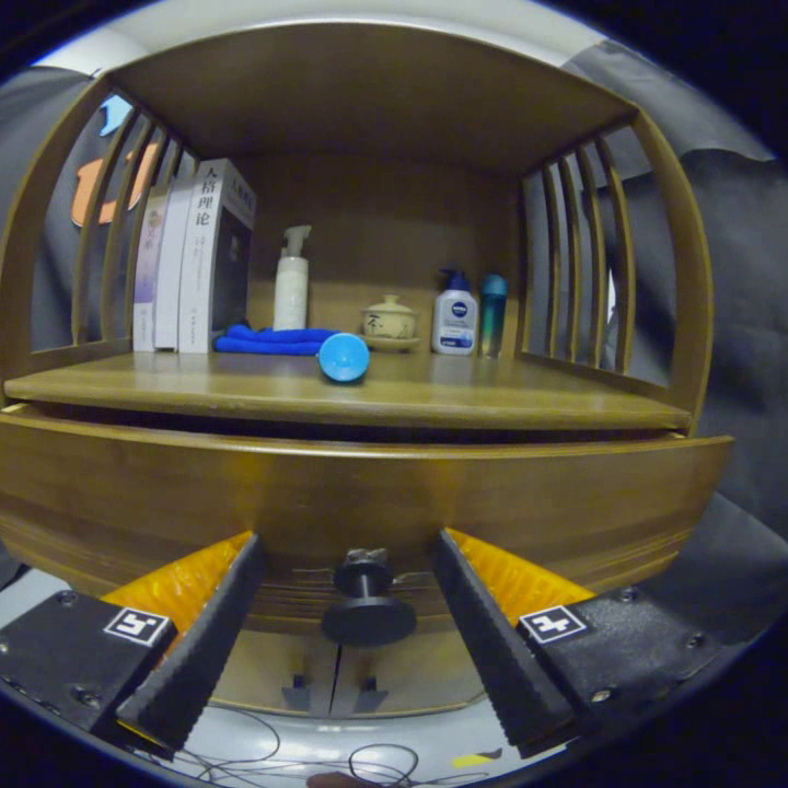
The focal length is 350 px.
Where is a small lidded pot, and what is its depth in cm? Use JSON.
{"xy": [391, 319], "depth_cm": 44.3}
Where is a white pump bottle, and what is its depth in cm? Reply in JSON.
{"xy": [291, 280], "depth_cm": 45.1}
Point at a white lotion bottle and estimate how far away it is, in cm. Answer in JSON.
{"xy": [454, 314], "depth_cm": 47.0}
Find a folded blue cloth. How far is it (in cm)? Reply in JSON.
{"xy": [270, 340], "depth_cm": 37.9}
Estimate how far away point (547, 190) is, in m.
0.367
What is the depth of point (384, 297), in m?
0.460
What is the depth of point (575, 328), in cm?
36.8
